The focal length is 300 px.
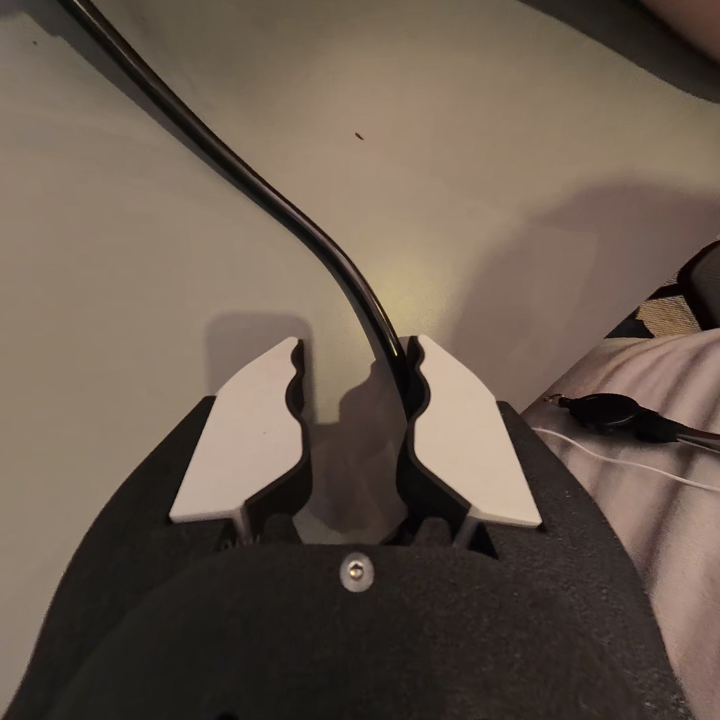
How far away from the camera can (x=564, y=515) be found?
0.204ft

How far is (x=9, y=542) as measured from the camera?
145 millimetres

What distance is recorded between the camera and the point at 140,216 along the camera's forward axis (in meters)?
0.14

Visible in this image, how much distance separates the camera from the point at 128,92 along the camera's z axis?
5.09 inches

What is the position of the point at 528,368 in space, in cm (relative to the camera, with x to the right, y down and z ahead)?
(8.8, 0.4, 15.8)

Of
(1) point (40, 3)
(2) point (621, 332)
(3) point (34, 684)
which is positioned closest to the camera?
(3) point (34, 684)

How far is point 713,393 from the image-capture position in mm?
147

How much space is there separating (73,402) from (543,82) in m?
0.27

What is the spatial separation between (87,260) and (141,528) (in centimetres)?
13.5

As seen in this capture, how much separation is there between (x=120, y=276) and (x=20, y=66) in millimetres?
90

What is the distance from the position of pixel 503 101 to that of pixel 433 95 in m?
0.03

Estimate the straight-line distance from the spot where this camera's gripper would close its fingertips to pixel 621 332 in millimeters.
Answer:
290

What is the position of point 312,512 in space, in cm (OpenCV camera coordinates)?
(-2.5, 7.9, 15.7)

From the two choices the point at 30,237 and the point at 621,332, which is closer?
the point at 30,237

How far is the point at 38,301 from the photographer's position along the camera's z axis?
0.14 metres

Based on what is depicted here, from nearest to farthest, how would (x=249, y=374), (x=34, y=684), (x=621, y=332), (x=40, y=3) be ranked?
(x=34, y=684) → (x=249, y=374) → (x=40, y=3) → (x=621, y=332)

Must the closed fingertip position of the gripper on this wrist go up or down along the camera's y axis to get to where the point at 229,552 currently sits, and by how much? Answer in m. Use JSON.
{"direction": "down", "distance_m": 0.041}

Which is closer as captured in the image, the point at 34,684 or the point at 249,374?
the point at 34,684

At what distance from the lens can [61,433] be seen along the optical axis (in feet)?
0.47

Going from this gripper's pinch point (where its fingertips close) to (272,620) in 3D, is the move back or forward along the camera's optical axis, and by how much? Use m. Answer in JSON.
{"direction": "back", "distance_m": 0.100}

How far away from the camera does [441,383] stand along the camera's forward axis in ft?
0.32

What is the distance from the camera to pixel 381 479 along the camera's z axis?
0.518 feet

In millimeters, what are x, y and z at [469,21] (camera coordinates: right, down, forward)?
(50, -155, 138)

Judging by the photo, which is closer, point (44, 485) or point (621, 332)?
point (44, 485)

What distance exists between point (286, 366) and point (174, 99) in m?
0.12

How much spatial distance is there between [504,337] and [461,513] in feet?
0.38

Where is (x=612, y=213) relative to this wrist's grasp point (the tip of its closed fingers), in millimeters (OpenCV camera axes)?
(129, -66, 9)
